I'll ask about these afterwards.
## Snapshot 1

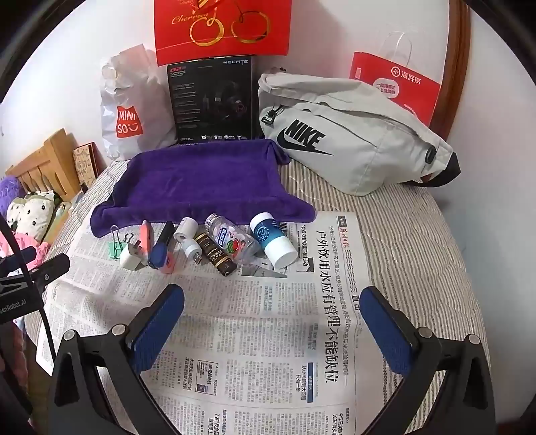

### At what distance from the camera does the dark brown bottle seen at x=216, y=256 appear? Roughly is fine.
It's roughly 0.27 metres from the lens.

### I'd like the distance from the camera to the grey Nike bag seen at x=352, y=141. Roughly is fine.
About 0.31 metres.

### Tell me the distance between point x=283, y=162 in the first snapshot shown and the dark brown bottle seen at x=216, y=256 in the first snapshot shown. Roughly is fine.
Looks like 0.26 metres.

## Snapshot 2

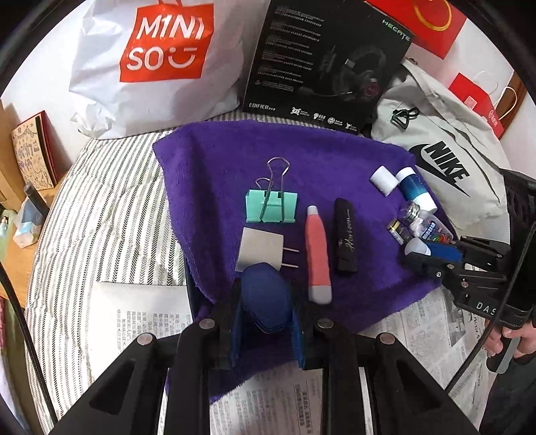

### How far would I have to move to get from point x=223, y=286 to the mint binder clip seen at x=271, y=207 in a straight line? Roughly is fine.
About 0.07 metres apart.

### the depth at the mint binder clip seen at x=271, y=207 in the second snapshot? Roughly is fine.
About 0.17 metres.

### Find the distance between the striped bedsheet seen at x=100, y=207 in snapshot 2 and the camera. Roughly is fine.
Roughly 0.15 metres from the viewpoint.

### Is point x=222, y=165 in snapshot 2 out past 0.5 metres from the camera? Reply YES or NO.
NO

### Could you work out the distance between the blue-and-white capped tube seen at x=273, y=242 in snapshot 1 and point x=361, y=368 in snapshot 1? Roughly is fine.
Looks like 0.19 metres.

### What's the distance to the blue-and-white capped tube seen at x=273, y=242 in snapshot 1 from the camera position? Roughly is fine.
Roughly 0.26 metres.

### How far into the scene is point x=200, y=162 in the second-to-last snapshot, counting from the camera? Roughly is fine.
The depth is 0.42 metres.

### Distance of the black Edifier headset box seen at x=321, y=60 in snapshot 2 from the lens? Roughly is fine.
About 0.19 metres.

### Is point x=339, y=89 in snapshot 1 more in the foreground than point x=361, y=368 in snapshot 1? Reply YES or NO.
NO

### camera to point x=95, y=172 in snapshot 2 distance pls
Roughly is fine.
0.16 metres from the camera.

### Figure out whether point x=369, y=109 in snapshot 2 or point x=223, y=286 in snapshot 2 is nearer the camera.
Point x=223, y=286 in snapshot 2, it seems.

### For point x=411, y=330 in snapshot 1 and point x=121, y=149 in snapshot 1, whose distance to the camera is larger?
The farther one is point x=121, y=149 in snapshot 1.

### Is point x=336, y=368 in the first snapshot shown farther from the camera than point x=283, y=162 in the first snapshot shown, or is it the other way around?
That's point x=283, y=162 in the first snapshot shown.

